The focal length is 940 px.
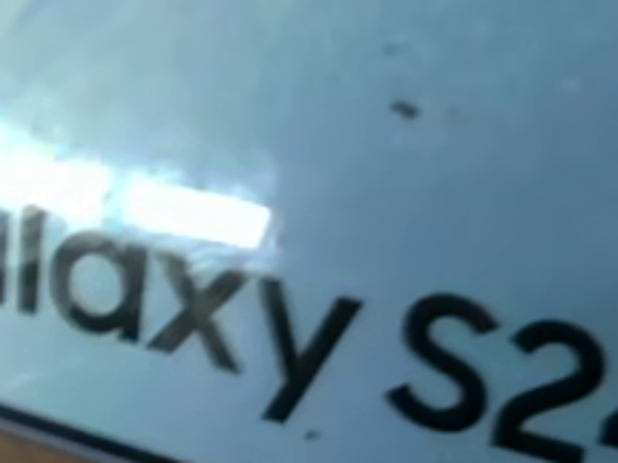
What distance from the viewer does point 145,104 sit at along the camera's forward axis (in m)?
0.06

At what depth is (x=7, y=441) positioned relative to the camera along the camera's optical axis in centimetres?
45.4

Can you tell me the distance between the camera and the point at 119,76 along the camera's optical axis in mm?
59

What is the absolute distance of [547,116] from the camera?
0.170 feet

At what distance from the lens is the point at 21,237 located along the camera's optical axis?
0.06 metres

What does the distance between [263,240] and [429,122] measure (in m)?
0.01

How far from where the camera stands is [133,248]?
0.199ft

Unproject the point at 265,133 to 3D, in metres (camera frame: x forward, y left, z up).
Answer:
(0.057, 0.003, 0.006)

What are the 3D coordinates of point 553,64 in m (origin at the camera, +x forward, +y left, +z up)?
(0.051, -0.013, 0.009)

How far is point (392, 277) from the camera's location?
57 millimetres

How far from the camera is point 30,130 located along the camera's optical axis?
62 mm

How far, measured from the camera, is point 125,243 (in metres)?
0.06

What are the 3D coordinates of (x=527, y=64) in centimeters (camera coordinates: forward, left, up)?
(5.1, -1.2, 0.9)
